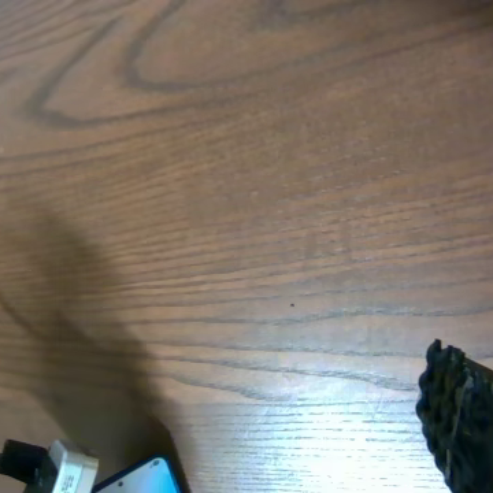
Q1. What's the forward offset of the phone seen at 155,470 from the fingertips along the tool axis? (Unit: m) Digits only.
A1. 0.154

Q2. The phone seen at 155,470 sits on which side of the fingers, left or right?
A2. left

